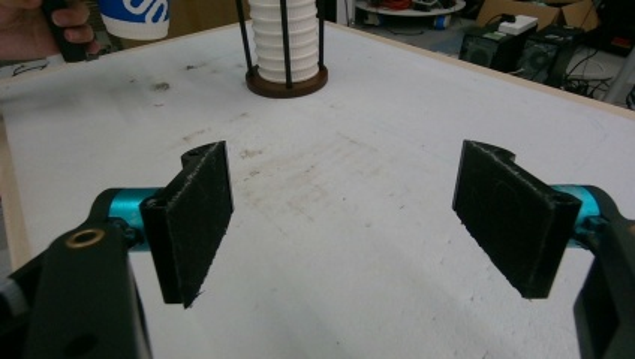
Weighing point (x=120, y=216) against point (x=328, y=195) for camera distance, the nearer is point (x=120, y=216).
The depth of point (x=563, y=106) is 357 mm.
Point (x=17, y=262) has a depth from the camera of 219 mm.
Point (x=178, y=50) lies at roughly 535 mm from the camera.
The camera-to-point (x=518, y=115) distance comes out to 345 mm.
